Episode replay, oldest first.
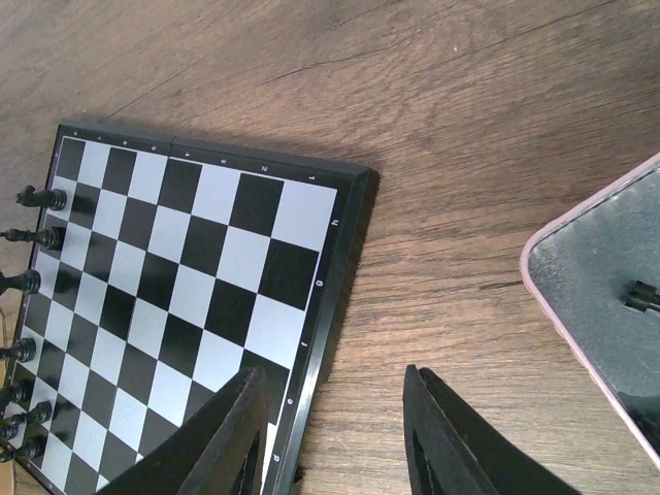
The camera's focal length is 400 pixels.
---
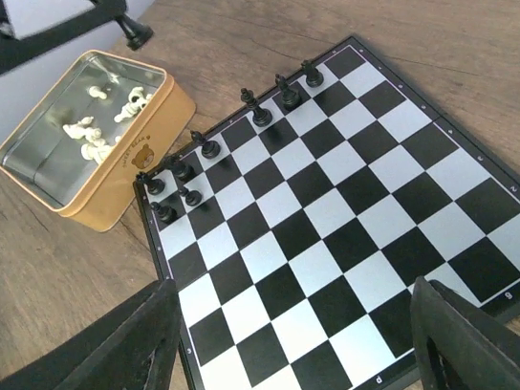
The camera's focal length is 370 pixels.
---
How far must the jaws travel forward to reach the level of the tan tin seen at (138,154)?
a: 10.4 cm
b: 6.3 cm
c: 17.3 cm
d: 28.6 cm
d
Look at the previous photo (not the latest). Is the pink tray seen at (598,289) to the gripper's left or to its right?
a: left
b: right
b
